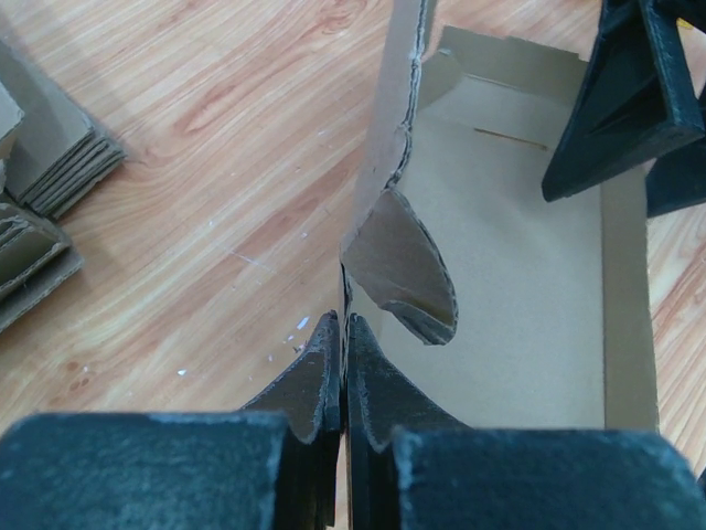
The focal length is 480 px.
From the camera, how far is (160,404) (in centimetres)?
24.8

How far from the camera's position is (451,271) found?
0.894 feet

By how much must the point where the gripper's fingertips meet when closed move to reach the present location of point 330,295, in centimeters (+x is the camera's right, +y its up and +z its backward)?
(-1.1, 0.1, -12.7)

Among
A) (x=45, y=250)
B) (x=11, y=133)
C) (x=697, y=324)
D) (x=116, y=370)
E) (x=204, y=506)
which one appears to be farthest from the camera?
(x=697, y=324)

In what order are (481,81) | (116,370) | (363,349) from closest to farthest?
(363,349) < (116,370) < (481,81)

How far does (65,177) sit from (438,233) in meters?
0.209

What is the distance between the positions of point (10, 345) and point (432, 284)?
0.248 m

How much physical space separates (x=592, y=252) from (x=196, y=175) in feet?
0.814

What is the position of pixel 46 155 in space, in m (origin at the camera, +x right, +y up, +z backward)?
(-0.161, 0.058, -0.248)

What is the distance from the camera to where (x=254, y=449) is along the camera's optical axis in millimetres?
32

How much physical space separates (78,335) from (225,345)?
0.080 meters

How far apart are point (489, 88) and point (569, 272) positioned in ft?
0.438

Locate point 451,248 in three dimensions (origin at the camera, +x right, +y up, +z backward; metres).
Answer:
(0.057, 0.009, -0.278)

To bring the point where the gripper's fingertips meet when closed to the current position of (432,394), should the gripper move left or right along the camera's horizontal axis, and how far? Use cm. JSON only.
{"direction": "right", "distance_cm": 4.4}

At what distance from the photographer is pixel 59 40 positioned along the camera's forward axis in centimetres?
32.7

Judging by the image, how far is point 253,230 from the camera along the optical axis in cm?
28.7

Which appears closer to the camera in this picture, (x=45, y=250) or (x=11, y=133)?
(x=11, y=133)

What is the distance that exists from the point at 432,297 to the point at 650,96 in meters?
0.149

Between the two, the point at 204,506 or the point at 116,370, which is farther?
the point at 116,370

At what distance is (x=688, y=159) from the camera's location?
0.866 ft

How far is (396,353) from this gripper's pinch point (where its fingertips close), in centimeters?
10.8

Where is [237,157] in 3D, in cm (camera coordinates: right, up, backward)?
(-7.4, 6.9, -30.4)

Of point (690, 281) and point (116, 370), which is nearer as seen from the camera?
point (116, 370)

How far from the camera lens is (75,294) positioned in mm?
265

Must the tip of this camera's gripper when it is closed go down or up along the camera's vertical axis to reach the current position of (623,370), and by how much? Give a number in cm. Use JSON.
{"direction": "down", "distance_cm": 3.9}

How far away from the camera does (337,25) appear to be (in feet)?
1.147

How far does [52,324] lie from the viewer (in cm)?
25.8
